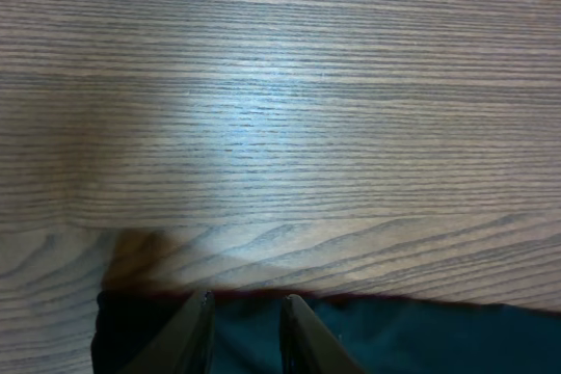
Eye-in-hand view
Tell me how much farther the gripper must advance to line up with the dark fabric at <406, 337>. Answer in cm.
Still 11.0 cm.

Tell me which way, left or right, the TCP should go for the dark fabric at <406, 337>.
Going by the photo, right.

